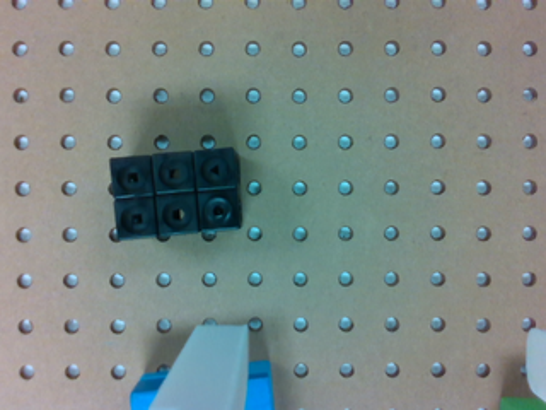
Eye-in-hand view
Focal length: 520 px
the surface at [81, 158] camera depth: 28.9 cm
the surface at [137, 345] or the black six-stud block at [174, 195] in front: the black six-stud block at [174, 195]
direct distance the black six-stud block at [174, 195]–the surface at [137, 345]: 9.6 cm
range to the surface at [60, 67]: 28.7 cm
